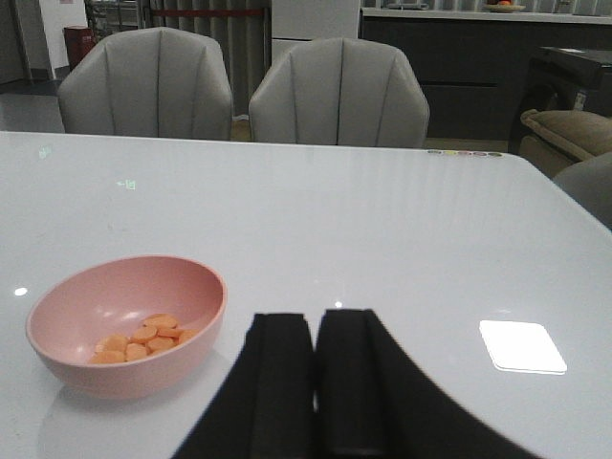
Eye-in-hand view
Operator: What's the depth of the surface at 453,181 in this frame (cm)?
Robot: 74.5cm
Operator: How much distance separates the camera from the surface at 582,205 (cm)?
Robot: 70.8cm
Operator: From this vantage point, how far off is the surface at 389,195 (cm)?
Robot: 68.7cm
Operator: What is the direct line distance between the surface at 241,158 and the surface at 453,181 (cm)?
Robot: 35.7cm
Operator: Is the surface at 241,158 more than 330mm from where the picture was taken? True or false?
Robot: true
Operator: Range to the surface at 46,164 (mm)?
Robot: 763mm
